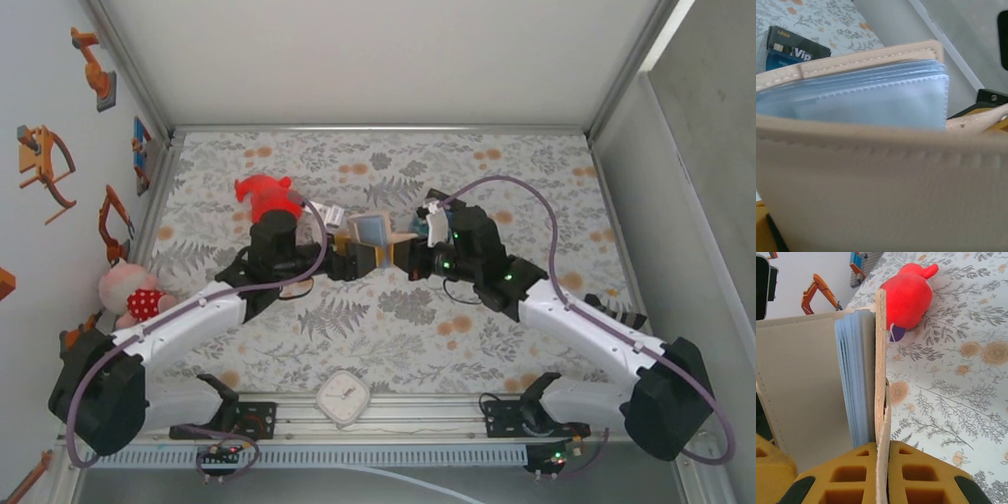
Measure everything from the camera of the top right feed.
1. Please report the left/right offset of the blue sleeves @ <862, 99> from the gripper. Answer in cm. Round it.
Left by 1 centimeter
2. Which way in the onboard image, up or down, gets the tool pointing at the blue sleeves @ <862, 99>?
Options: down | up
up
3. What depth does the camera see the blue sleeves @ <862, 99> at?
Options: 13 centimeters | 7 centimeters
7 centimeters
